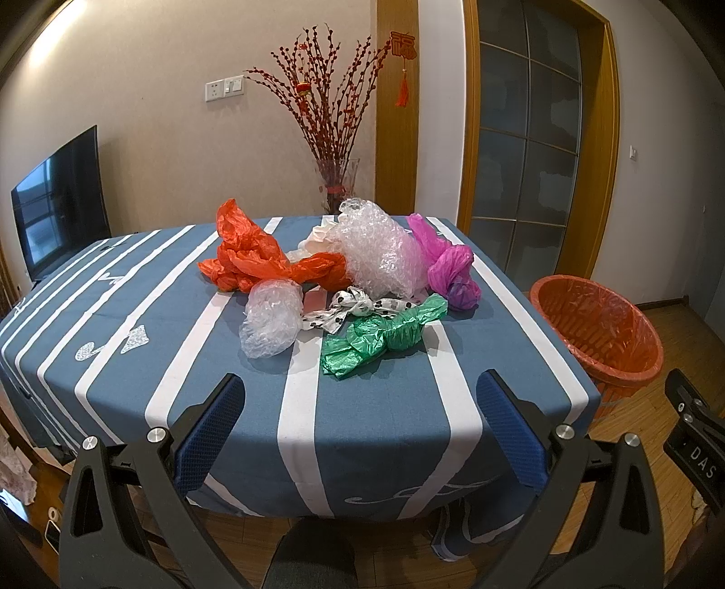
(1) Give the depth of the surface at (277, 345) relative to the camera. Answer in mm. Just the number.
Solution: 239
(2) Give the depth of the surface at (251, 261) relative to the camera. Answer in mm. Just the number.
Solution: 288
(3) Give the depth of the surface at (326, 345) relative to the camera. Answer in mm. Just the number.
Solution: 271
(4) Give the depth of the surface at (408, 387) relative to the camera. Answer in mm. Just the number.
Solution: 227
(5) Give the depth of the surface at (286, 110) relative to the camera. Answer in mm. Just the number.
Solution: 854
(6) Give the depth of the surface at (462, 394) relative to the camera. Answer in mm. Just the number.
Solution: 217
